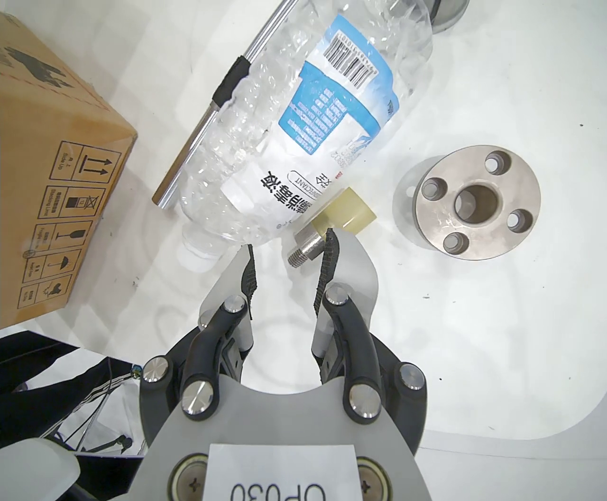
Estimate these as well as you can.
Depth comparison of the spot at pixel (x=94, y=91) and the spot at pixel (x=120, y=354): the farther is the spot at pixel (x=120, y=354).
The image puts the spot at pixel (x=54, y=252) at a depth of twenty centimetres.
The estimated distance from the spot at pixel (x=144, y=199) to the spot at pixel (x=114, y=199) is four centimetres.
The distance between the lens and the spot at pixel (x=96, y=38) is nineteen centimetres.
